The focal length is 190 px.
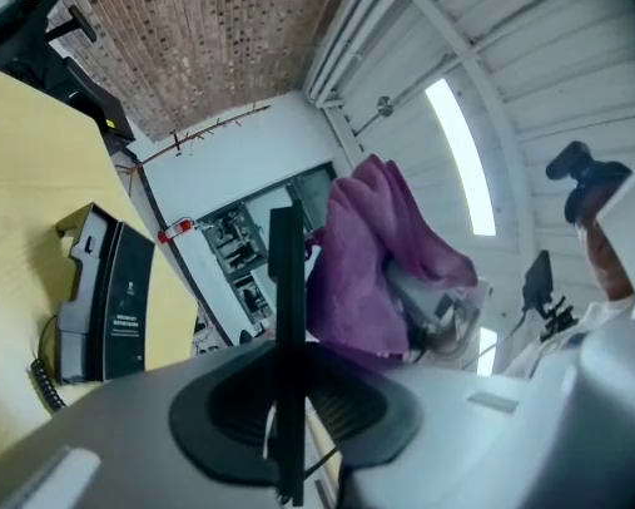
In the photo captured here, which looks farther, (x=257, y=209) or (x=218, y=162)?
(x=257, y=209)

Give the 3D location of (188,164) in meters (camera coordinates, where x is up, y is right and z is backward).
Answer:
(1.088, -1.498, -1.802)

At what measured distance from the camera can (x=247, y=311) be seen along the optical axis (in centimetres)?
239.4

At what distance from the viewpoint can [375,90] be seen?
1702 millimetres

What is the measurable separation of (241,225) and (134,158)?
1.595 meters

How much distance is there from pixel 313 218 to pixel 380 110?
1597 millimetres

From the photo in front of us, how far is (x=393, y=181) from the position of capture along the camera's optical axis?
11.6 cm

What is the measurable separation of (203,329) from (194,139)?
7.113 feet

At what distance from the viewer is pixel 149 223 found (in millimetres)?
1542

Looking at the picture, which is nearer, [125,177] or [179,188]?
[125,177]

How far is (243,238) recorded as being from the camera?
2322 mm

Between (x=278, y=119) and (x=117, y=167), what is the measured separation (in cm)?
195.5

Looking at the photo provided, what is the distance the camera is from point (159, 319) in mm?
259

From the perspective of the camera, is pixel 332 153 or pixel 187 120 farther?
pixel 332 153

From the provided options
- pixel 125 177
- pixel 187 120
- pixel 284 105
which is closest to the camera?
pixel 125 177

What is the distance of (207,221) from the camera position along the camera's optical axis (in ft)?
6.917

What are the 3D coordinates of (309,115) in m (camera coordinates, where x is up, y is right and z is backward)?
(1.886, -0.045, -2.256)

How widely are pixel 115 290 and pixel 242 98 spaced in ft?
8.460

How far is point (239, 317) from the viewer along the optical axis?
2.257 metres

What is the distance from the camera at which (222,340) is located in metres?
1.991

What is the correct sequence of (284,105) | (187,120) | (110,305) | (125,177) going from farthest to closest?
1. (284,105)
2. (187,120)
3. (125,177)
4. (110,305)

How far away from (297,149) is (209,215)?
140.5 centimetres

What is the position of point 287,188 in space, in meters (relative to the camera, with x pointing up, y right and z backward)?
(0.910, -0.398, -2.503)
